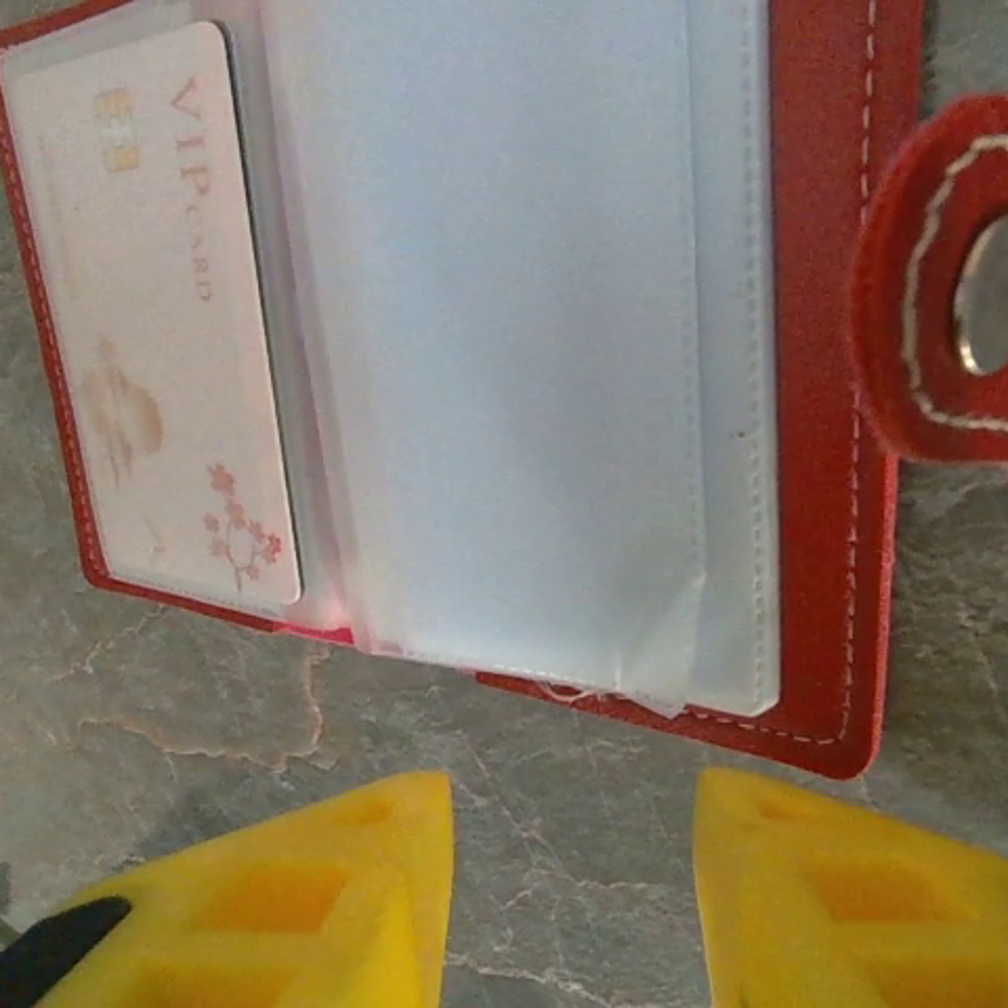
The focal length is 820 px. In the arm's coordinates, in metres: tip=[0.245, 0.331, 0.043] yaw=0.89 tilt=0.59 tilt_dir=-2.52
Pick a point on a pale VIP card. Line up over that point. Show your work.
Pale VIP card: pixel (124, 131)
Going straight down, the gripper lands at: (657, 719)
Offset right in the picture ~ -0.088 m
Offset up in the picture ~ 0.077 m
Picture right, in the arm's axes = (cos(yaw), sin(yaw)) = (cos(0.89), sin(0.89)) = (0.629, 0.777)
Picture up, in the arm's axes = (-sin(yaw), cos(yaw)) = (-0.777, 0.629)
Move = offset right * picture right + offset up * picture up = -0.088 * (0.629, 0.777) + 0.077 * (-0.777, 0.629) = (-0.115, -0.020) m
Goal = tip + move = (0.245, 0.331) + (-0.115, -0.020) = (0.130, 0.311) m
Length of the move = sqrt((-0.115)**2 + (-0.020)**2) = 0.117 m
Lined up already (within 0.02 m)? 0.117 >= 0.02, so no
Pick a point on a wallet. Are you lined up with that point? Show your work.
Wallet: pixel (507, 341)
Going straight down, the gripper lands at: (657, 719)
Offset right in the picture ~ -0.019 m
Offset up in the picture ~ 0.049 m
Picture right, in the arm's axes = (cos(yaw), sin(yaw)) = (cos(0.89), sin(0.89)) = (0.629, 0.777)
Picture up, in the arm's axes = (-sin(yaw), cos(yaw)) = (-0.777, 0.629)
Move = offset right * picture right + offset up * picture up = -0.019 * (0.629, 0.777) + 0.049 * (-0.777, 0.629) = (-0.050, 0.016) m
Goal = tip + move = (0.245, 0.331) + (-0.050, 0.016) = (0.195, 0.347) m
Length of the move = sqrt((-0.050)**2 + 0.016**2) = 0.052 m
Lined up (within 0.02 m)? 0.052 >= 0.02, so no
